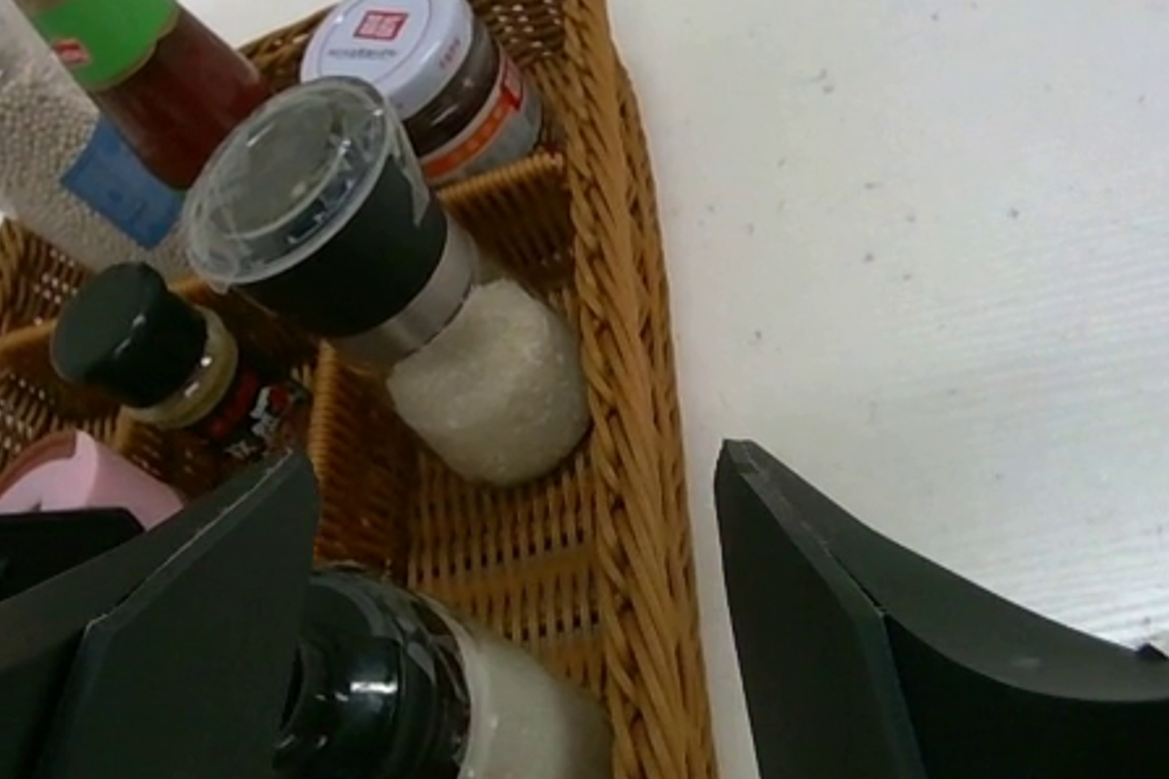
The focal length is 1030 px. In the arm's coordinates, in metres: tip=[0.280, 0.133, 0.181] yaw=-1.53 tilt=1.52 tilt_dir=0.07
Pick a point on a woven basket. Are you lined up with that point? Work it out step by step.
Woven basket: pixel (571, 563)
Spot straight below the gripper: (806, 744)
Error right in the image ~ -0.060 m
Error up in the image ~ 0.057 m
Image right, in the arm's axes = (cos(yaw), sin(yaw)) = (cos(-1.53), sin(-1.53)) = (0.041, -0.999)
Image up, in the arm's axes = (-sin(yaw), cos(yaw)) = (0.999, 0.041)
Move = error right * image right + error up * image up = -0.060 * (0.041, -0.999) + 0.057 * (0.999, 0.041) = (0.054, 0.062) m
Target = tip + move = (0.280, 0.133) + (0.054, 0.062) = (0.334, 0.195) m
Distance to move = sqrt(0.054**2 + 0.062**2) = 0.082 m
Lined up (within 0.02 m)? 0.082 >= 0.02, so no
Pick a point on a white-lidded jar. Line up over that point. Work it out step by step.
White-lidded jar: pixel (406, 32)
Spot straight below the gripper: (806, 744)
Error right in the image ~ -0.067 m
Error up in the image ~ 0.198 m
Image right, in the arm's axes = (cos(yaw), sin(yaw)) = (cos(-1.53), sin(-1.53)) = (0.041, -0.999)
Image up, in the arm's axes = (-sin(yaw), cos(yaw)) = (0.999, 0.041)
Move = error right * image right + error up * image up = -0.067 * (0.041, -0.999) + 0.198 * (0.999, 0.041) = (0.195, 0.075) m
Target = tip + move = (0.280, 0.133) + (0.195, 0.075) = (0.475, 0.208) m
Distance to move = sqrt(0.195**2 + 0.075**2) = 0.209 m
Lined up to begin with (within 0.02 m)? 0.209 >= 0.02, so no
